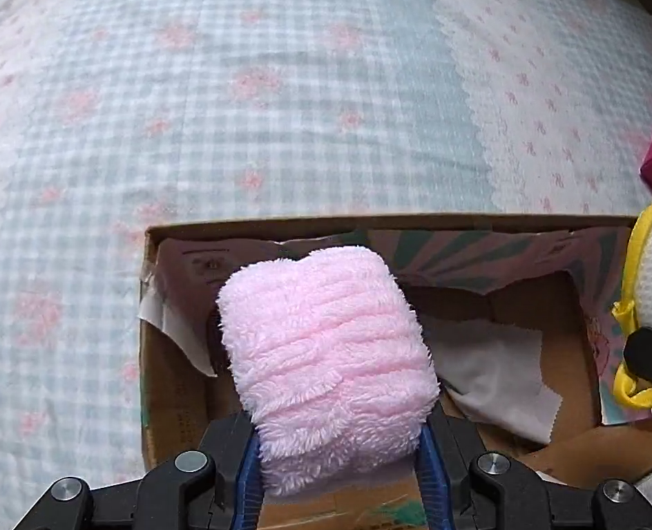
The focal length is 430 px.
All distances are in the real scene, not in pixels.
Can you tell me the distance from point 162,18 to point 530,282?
1.437 feet

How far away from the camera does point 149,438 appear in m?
0.162

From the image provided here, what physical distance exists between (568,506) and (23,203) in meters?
0.395

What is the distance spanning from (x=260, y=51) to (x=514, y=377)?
1.172ft

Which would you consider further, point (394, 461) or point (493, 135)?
point (493, 135)

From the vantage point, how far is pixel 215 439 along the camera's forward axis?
90mm

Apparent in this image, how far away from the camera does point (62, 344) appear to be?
0.263 m

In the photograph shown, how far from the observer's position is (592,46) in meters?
0.440

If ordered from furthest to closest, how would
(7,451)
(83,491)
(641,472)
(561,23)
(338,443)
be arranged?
(561,23) > (7,451) > (641,472) > (338,443) > (83,491)

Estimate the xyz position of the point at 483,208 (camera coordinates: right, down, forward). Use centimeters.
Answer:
(13.2, -4.8, 33.8)

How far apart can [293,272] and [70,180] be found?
0.284 metres

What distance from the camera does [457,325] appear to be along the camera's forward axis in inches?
11.52

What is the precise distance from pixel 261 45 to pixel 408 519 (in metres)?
0.402

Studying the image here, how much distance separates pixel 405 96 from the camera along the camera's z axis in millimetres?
364

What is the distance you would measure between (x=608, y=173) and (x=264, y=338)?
0.423 m

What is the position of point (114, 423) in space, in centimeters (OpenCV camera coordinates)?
(-14.5, 10.6, 25.0)

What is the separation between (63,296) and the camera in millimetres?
274

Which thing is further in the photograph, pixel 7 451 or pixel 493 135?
pixel 493 135

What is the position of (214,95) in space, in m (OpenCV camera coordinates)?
(-0.098, -0.148, 0.343)

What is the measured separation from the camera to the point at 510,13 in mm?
432

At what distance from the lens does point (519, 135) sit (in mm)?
367

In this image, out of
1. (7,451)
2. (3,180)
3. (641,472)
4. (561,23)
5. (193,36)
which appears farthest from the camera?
(561,23)

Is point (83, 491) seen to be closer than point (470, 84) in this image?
Yes
